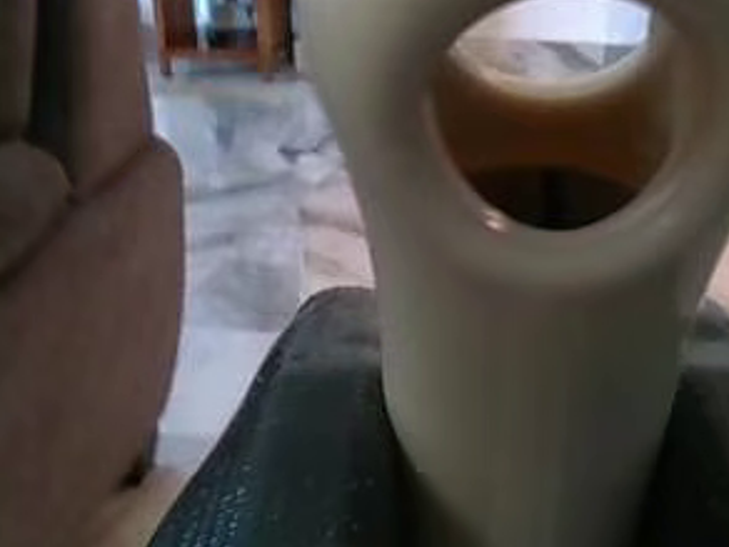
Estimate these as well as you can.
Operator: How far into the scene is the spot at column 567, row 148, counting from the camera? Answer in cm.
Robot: roughly 7.0cm
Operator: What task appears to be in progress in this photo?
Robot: Handling a pale, tube-like object.
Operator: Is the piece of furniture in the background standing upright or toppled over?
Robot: The piece of furniture is standing upright.
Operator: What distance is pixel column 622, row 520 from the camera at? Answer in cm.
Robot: roughly 7.3cm
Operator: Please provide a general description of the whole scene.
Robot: A smooth, pale, tube-like object with a large rounded hole near its top fills much of the right side, in front of a dark, textured surface. A brownish, blurry shape occupies the left edge. Behind them are a light floor with grey marbling and part of a wooden piece of furniture.
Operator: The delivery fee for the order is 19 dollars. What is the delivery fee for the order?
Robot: The delivery fee is 19 dollars.
